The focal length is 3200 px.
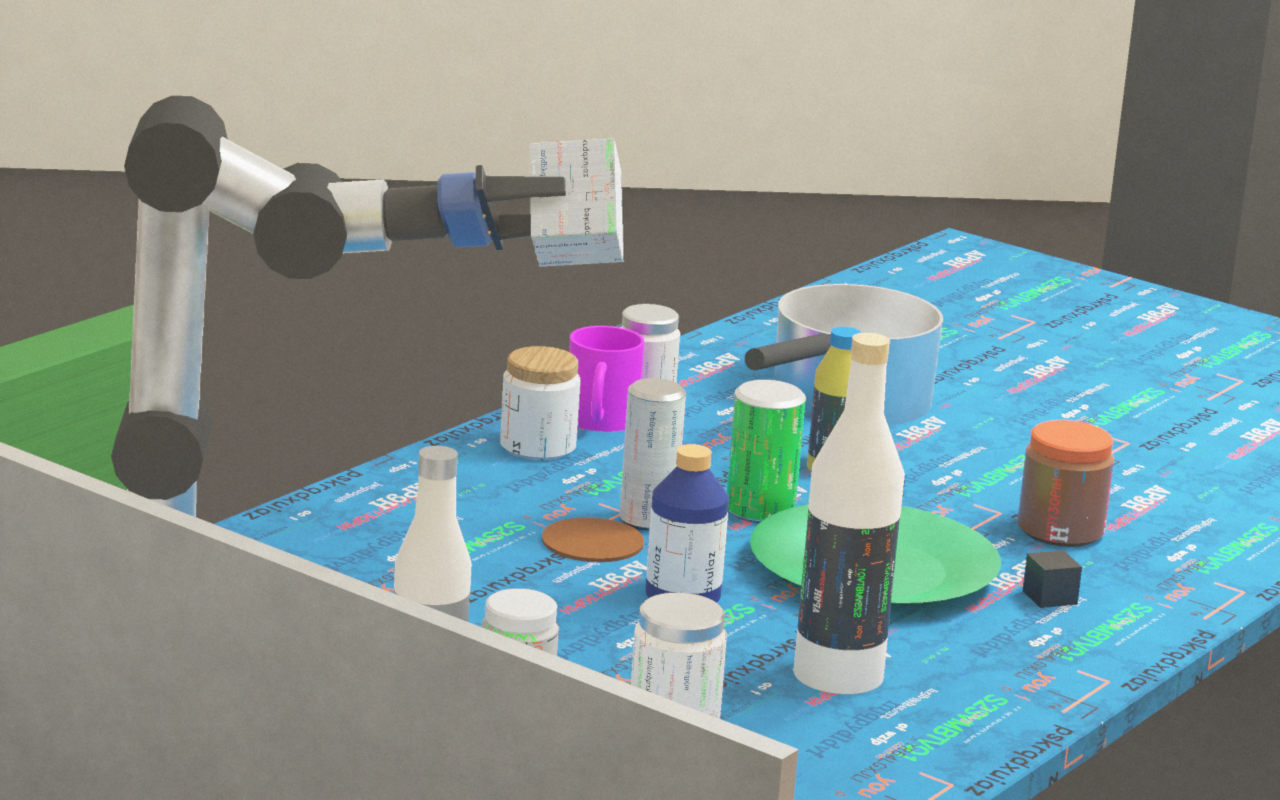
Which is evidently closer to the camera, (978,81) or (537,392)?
(537,392)

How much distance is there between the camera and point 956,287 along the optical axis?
3.687m

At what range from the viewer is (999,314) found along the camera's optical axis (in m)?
3.607

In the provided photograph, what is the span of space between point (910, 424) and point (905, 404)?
22 millimetres

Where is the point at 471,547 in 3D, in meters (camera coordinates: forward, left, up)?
(2.899, 0.153, -0.134)

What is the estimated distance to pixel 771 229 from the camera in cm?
638.3

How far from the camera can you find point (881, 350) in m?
2.585

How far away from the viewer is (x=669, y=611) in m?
2.544

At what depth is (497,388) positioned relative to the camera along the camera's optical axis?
17.871ft

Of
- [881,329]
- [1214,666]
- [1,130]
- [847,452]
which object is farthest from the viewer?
[1,130]

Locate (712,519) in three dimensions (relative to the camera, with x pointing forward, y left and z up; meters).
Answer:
(2.780, -0.063, -0.104)

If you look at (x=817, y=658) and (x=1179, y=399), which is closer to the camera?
(x=817, y=658)

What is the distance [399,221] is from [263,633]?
0.381 metres

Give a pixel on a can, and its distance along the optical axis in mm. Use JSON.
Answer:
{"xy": [765, 449], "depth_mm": 2965}

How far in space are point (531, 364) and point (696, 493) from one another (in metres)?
0.362

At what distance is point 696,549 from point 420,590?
0.361 meters

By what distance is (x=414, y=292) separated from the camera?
5.883 metres

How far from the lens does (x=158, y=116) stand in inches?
102.33
